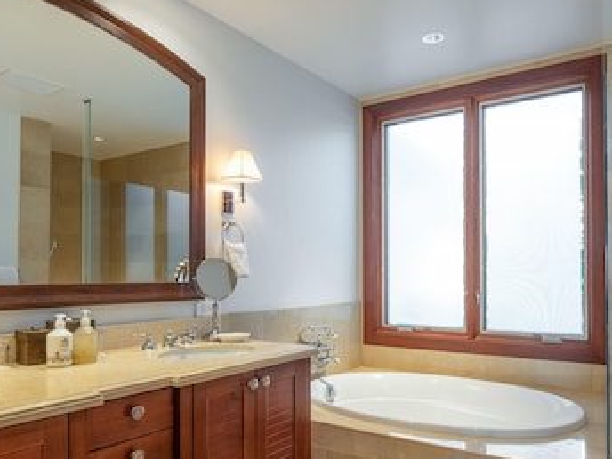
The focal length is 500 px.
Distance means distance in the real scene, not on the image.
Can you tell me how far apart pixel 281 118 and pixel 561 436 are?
2137 mm

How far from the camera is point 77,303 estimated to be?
6.10 ft

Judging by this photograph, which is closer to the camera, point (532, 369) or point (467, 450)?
point (467, 450)

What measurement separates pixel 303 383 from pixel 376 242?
1.76 metres

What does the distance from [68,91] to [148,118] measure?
1.10 feet

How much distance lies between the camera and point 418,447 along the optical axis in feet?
6.45

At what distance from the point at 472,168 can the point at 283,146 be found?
1.23m

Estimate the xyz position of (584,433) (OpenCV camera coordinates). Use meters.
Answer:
(1.21, 0.89, 2.06)

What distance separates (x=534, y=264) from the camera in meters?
2.99

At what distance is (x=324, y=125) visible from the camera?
3305 millimetres

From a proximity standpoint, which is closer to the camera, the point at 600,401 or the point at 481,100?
the point at 600,401

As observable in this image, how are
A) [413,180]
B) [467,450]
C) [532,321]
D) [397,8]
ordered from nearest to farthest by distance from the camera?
[467,450] < [397,8] < [532,321] < [413,180]

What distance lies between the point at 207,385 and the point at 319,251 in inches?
66.2

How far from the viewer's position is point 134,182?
7.01 ft

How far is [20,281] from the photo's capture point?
1.71 m

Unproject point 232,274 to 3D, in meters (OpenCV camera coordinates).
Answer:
(-0.35, 0.22, 2.37)

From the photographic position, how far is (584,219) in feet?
9.33

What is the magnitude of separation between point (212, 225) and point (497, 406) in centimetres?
192

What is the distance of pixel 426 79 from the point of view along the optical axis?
332cm

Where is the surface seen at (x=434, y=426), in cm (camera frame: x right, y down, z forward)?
(56, 85, 206)

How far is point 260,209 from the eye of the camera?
273 cm

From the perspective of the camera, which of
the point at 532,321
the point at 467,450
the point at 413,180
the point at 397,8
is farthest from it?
the point at 413,180
